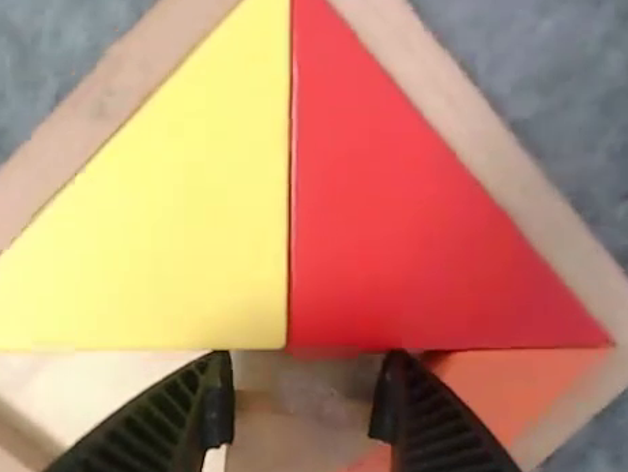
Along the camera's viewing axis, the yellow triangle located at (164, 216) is 0.12 m out.
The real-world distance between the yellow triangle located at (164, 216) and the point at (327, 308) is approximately 0.04 m.
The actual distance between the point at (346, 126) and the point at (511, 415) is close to 0.07 m.
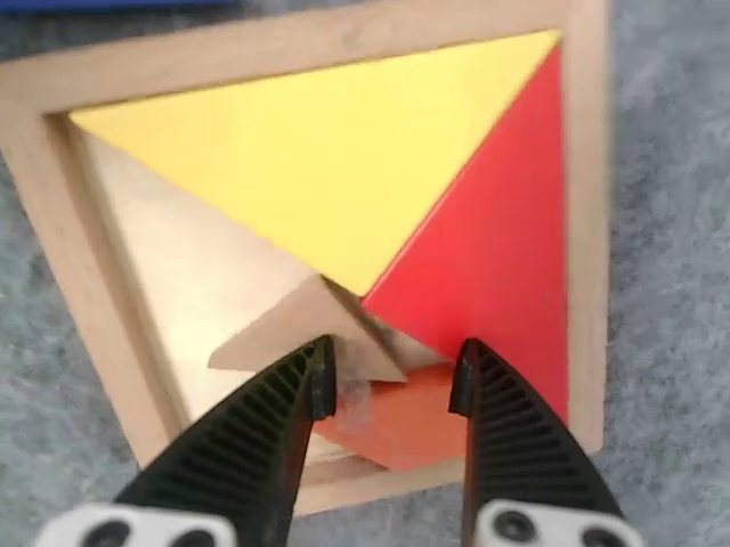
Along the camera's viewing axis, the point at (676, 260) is 0.14 m out.
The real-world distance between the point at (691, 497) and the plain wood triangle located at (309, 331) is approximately 0.14 m.
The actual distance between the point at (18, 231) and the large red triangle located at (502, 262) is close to 0.11 m.
